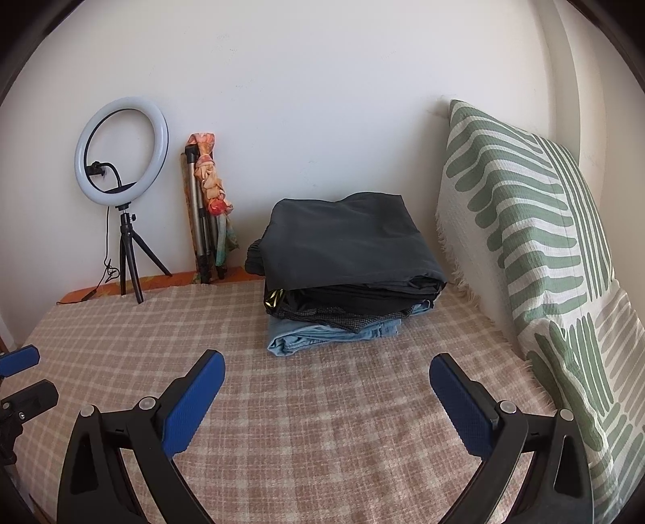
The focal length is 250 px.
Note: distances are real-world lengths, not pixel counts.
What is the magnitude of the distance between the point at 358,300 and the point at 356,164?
34.7 centimetres

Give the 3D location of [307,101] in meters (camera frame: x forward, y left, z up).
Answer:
(0.417, 0.037, 0.373)

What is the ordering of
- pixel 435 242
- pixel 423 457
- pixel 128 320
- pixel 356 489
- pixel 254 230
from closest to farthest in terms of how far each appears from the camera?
pixel 356 489 → pixel 423 457 → pixel 128 320 → pixel 254 230 → pixel 435 242

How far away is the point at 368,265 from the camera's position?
29.4 centimetres

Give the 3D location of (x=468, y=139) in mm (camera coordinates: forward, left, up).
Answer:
(406, -312, 306)

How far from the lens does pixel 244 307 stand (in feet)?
1.446

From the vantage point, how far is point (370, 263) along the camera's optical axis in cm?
29.7

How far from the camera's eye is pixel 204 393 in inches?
3.38

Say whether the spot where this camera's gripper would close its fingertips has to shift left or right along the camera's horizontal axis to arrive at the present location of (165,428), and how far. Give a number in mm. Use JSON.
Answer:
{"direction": "left", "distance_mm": 51}

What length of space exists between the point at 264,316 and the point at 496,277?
0.443m

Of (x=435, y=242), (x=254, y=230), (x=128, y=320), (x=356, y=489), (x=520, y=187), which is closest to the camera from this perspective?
(x=356, y=489)

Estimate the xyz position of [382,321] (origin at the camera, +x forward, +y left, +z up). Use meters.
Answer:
(0.357, -0.085, -0.061)

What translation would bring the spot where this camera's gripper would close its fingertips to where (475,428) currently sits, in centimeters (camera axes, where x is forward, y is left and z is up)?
(-6.9, -4.9, -1.3)

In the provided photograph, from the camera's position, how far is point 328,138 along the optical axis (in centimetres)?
46.8

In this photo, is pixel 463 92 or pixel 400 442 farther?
pixel 463 92

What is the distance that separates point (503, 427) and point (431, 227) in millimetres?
631

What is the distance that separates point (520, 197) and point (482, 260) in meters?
0.151

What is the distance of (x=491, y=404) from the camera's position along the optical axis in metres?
0.063

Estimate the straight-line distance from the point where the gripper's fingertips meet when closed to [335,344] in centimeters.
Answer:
23.7

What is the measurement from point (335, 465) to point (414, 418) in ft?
0.351

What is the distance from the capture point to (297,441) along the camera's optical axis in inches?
9.02

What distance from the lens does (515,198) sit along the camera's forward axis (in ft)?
1.106

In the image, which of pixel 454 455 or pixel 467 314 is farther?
pixel 467 314

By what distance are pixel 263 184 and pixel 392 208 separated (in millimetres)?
280

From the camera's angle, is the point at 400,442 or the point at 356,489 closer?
the point at 356,489

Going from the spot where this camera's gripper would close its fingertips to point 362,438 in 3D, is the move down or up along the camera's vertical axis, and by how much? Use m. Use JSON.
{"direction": "down", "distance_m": 0.138}

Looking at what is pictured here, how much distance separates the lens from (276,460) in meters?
0.207
